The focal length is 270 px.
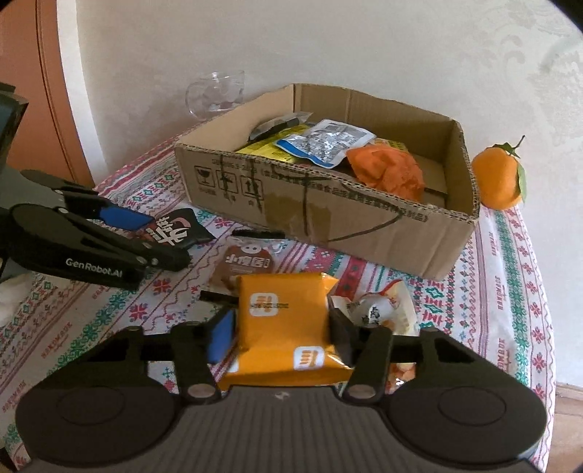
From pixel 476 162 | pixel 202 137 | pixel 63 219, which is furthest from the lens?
pixel 476 162

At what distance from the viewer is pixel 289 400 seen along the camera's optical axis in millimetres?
53

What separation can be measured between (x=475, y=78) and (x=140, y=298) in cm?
47.0

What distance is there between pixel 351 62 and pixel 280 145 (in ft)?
0.649

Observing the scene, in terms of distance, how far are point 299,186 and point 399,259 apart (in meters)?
0.090

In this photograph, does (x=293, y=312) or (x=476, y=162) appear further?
(x=476, y=162)

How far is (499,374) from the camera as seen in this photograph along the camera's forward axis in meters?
0.049

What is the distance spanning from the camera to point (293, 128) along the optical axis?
320 millimetres

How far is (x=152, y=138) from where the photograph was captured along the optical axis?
2.022 ft

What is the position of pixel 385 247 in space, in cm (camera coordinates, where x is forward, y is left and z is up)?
(18.5, -7.5, 0.2)

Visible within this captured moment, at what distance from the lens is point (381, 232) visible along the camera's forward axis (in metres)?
0.178

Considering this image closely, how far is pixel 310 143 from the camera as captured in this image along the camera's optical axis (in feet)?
0.924

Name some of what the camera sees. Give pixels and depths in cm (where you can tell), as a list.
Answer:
- orange packet (281, 309): 15.1 cm
- box (328, 218): 19.2 cm
- black packet (179, 229): 21.8 cm
- leaf (521, 179)

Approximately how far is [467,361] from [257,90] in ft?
1.594

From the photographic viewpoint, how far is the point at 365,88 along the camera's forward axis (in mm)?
340

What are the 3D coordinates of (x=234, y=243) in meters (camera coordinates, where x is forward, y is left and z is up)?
(0.224, 0.039, 0.005)

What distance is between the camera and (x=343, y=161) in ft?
0.900

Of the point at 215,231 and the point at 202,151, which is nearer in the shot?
the point at 202,151
